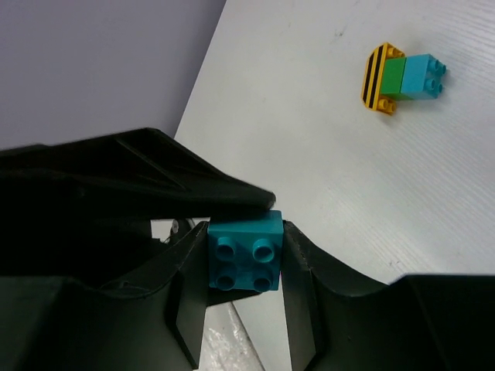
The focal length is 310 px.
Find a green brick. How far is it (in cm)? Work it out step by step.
Pixel: (394, 66)
Edge pixels: (390, 58), (396, 100)
Span in the image = √((396 − 390)² + (100 − 58)²) = 42 px
Physical span ≈ 3.8 cm
Depth = focal length × physical span ÷ span in the image = 310 × 3.8 ÷ 42 = 28.0 cm
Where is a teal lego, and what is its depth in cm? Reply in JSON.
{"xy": [244, 246], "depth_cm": 12.4}
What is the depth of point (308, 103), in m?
0.391
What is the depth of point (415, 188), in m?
0.286
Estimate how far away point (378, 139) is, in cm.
31.6
